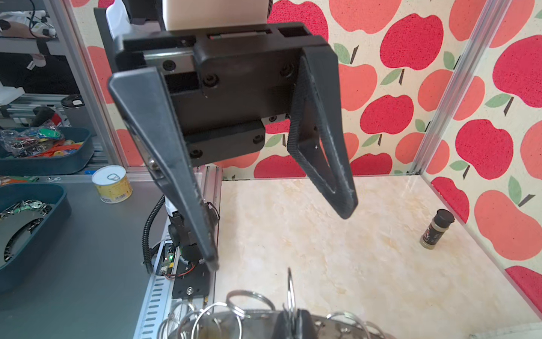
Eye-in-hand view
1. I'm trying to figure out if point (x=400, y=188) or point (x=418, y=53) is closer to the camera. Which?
Point (x=418, y=53) is closest.
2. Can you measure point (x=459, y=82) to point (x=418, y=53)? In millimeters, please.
Best guess: 169 mm.
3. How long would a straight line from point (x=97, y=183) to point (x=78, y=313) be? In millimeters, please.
That's roughly 295 mm.
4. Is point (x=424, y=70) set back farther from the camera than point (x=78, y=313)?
Yep
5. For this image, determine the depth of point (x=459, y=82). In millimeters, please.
The depth is 733 mm.
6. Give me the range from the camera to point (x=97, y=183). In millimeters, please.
I'd estimate 675 mm.
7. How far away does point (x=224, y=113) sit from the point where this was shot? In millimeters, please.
Roughly 151 mm.
